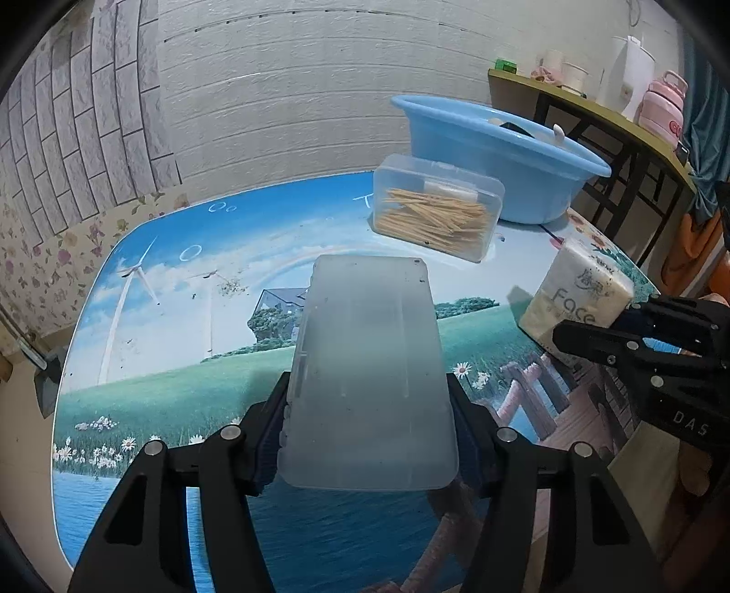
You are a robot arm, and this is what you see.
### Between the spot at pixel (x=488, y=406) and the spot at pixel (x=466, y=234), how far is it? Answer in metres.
approximately 0.117m

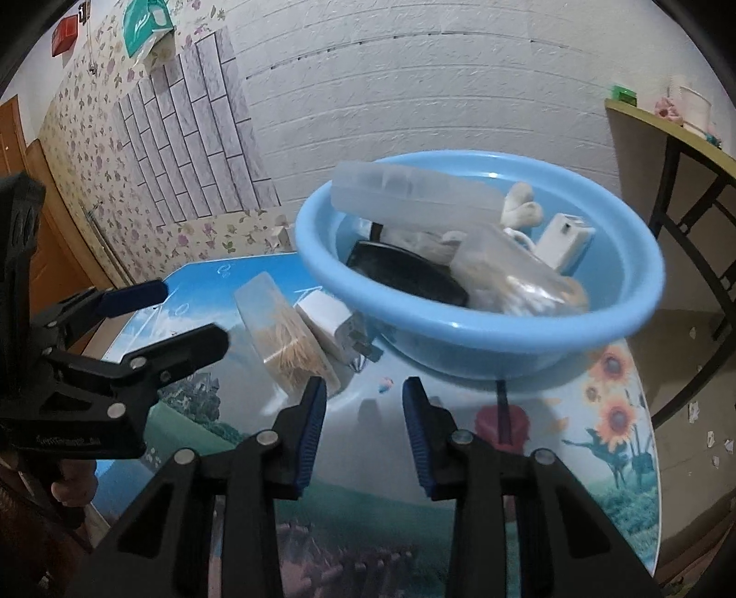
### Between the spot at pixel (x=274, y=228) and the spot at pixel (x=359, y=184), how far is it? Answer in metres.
approximately 0.769m

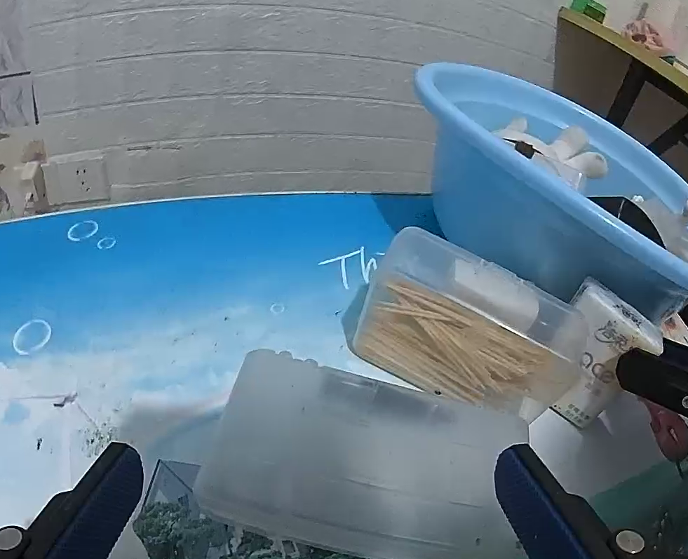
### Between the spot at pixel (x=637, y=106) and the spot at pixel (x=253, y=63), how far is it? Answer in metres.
approximately 0.829m

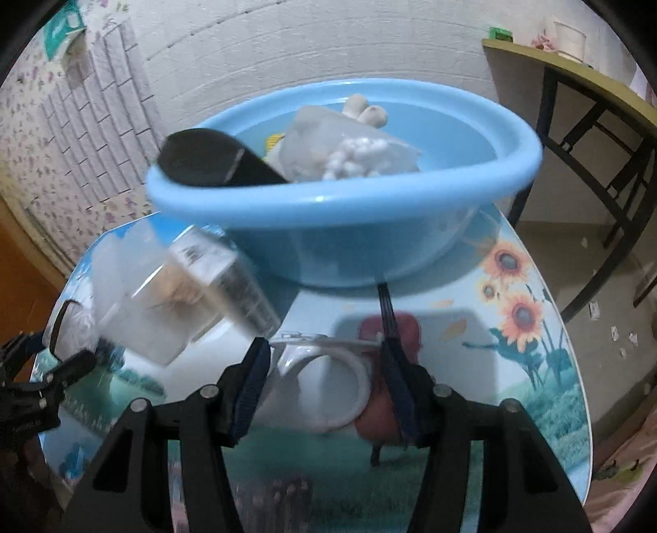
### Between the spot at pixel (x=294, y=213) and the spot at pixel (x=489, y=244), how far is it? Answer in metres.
approximately 0.165m

